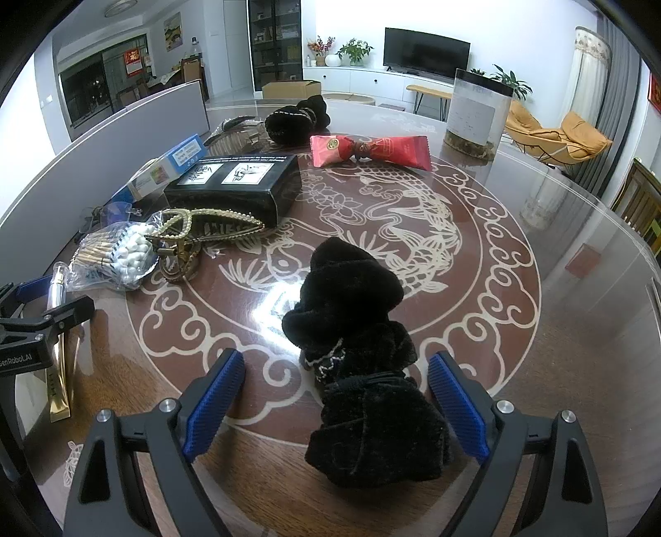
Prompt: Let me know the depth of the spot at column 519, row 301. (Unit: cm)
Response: Estimated at 14.5 cm.

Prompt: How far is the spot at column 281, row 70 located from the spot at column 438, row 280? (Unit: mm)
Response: I'd say 3756 mm.

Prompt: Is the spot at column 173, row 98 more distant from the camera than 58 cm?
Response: No.

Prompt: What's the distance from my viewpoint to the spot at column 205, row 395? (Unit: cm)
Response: I'd say 7.6 cm.

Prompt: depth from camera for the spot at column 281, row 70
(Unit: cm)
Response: Depth: 245.6 cm.

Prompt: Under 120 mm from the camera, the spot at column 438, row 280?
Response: No.

